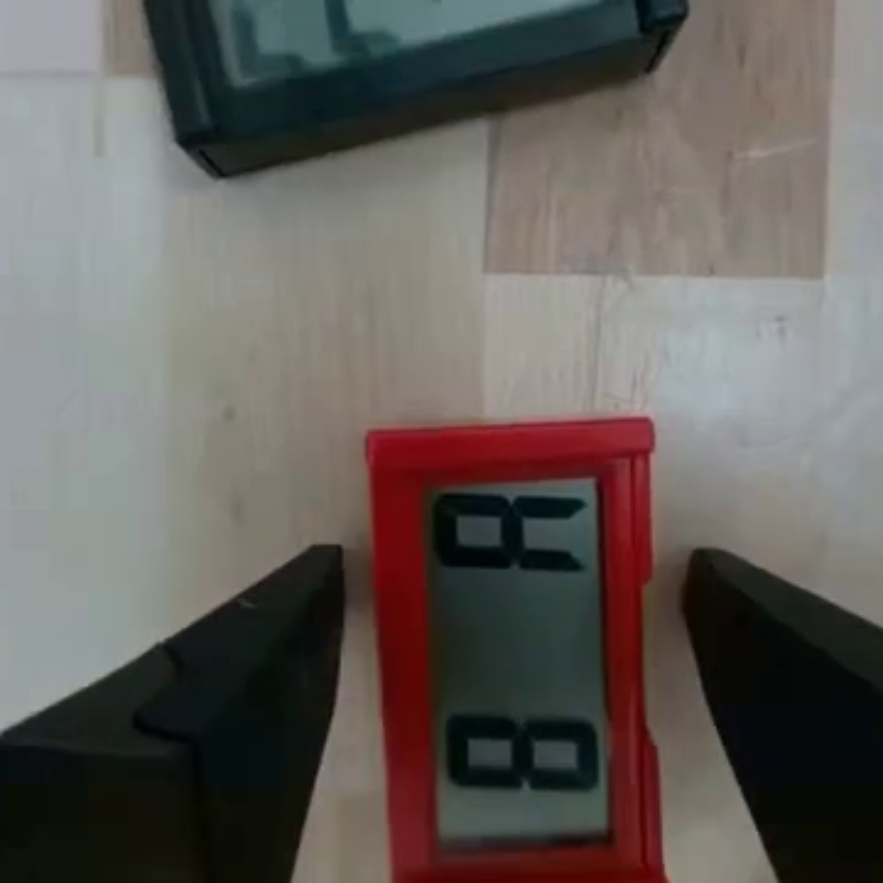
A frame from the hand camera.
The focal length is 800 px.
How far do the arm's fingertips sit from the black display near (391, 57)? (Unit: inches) The black display near (391, 57) is 2.7 inches away.
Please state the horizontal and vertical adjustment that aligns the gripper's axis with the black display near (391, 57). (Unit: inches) You'd move 0.6 inches to the left and 2.6 inches up.
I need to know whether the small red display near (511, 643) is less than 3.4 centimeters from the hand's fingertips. yes
